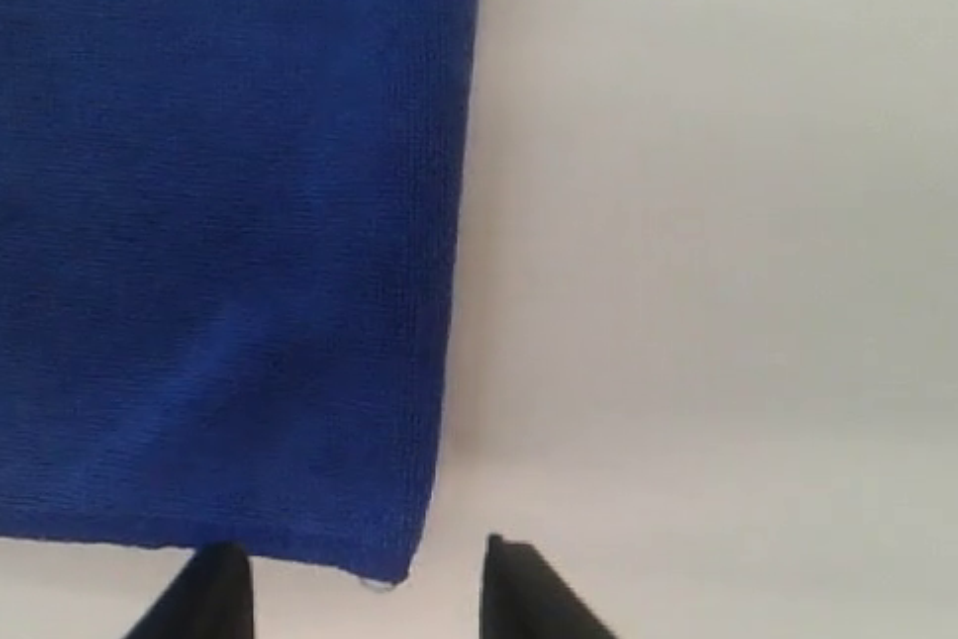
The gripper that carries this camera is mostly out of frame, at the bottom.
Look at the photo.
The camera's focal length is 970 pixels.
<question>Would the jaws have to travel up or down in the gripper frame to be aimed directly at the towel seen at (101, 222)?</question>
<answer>In the gripper frame, pointing straight at the towel seen at (101, 222) requires the gripper to move up.</answer>
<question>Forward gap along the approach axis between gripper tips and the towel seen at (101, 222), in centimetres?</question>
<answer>The approach depth from the fingertips to the towel seen at (101, 222) is about 8.7 cm.</answer>
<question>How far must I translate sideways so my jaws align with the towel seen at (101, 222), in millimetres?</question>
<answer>The sideways correction needed to align the end effector with the towel seen at (101, 222) is 51 mm left.</answer>
